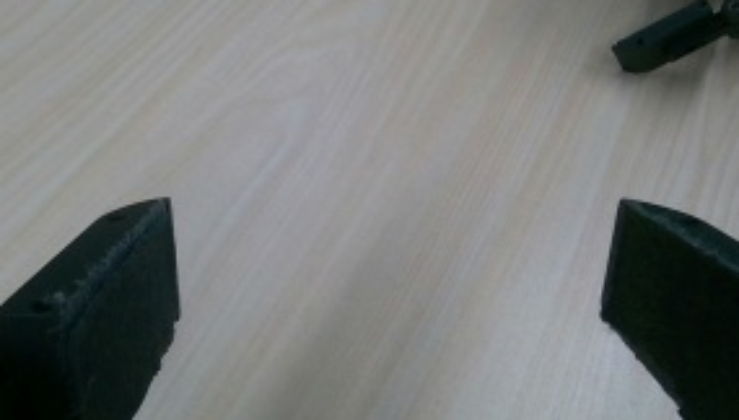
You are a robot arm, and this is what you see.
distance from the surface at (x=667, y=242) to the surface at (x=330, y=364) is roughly 13.3 cm
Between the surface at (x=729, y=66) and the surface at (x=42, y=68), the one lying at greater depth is the surface at (x=729, y=66).
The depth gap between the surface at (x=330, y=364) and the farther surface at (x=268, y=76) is 5.3 cm.
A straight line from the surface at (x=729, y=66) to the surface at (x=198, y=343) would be 27.9 cm long.
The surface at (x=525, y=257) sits 22.1 cm from the camera.
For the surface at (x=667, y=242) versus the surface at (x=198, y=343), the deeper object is the surface at (x=198, y=343).
